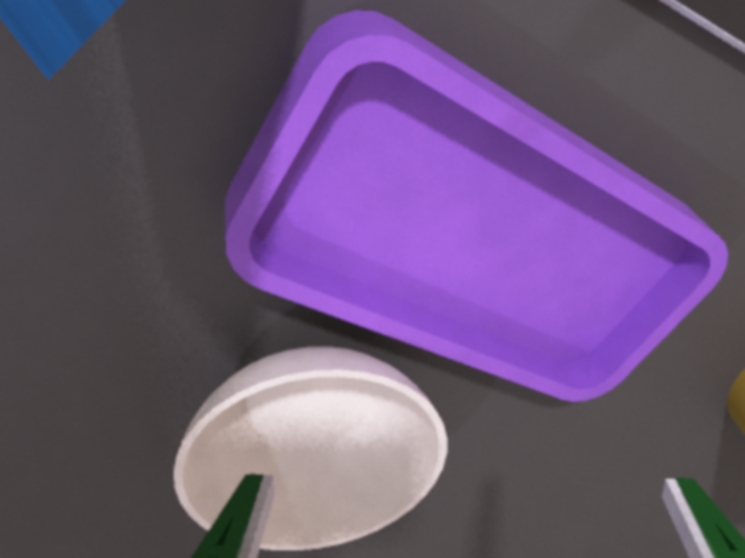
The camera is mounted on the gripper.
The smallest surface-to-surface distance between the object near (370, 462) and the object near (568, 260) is 11 millimeters.
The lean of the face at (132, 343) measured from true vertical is 90°.
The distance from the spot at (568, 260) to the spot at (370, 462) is 122 millimeters.
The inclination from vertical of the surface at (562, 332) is 90°.
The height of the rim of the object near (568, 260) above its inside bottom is 17 millimeters.
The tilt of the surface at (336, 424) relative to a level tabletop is 0°.
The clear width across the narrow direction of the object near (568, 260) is 76 millimeters.
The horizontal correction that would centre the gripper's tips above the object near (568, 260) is 44 millimeters.
